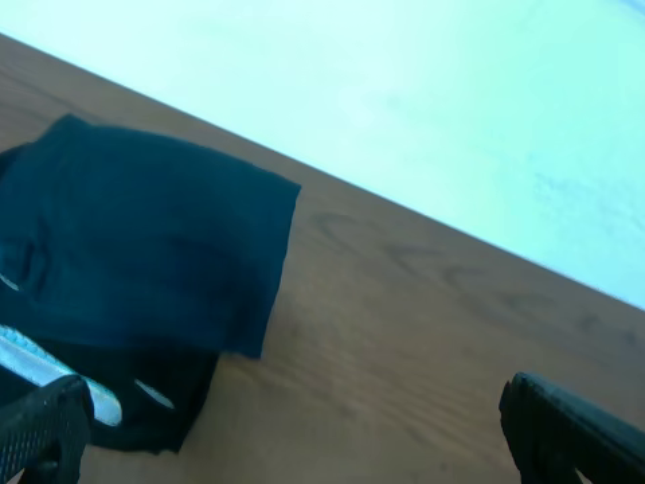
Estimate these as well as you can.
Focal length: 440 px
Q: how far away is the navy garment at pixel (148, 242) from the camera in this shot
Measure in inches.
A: I'd say 15.5 in.
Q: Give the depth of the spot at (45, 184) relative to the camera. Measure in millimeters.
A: I'd say 377 mm.
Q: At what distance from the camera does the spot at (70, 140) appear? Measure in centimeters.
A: Close to 42.4 cm.
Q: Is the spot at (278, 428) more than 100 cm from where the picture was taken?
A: Nope.
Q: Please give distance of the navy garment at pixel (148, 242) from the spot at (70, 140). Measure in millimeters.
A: roughly 142 mm
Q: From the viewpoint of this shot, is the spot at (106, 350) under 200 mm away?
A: Nope.
